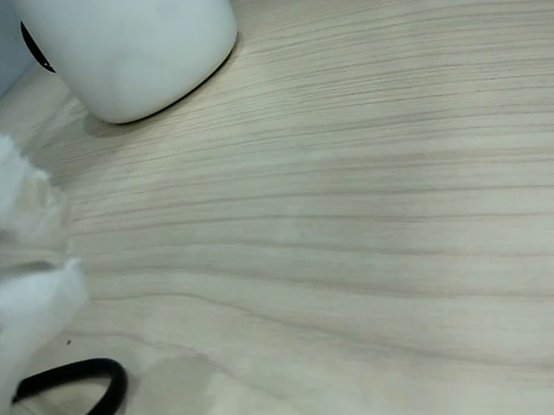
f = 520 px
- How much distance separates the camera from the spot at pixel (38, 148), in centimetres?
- Around 24.9cm.
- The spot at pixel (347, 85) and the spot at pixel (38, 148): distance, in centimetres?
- Around 18.6cm.
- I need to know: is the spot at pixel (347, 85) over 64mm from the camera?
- Yes.
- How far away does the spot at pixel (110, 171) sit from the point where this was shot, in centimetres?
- Around 18.4cm.
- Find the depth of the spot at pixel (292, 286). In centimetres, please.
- Around 10.9cm.
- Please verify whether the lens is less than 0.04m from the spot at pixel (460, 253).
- No.
